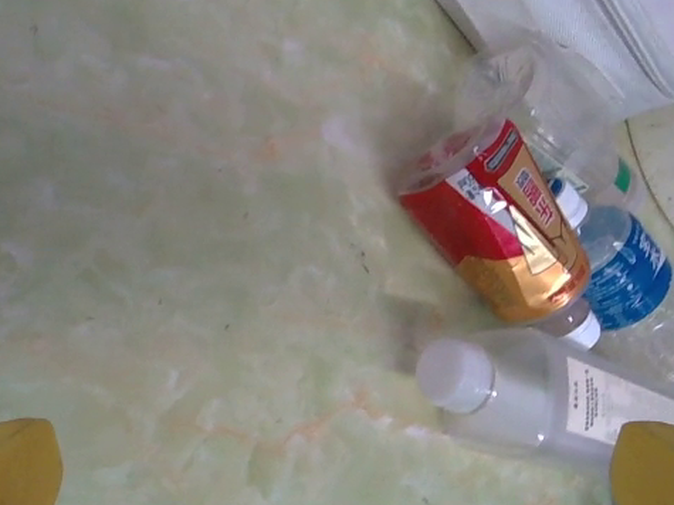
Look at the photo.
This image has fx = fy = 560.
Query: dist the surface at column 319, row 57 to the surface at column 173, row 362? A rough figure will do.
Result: 0.17 meters.
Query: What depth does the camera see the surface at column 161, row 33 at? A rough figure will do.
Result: 0.23 meters.
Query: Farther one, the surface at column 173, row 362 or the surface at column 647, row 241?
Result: The surface at column 647, row 241.
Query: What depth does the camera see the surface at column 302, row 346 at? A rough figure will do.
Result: 0.24 meters.
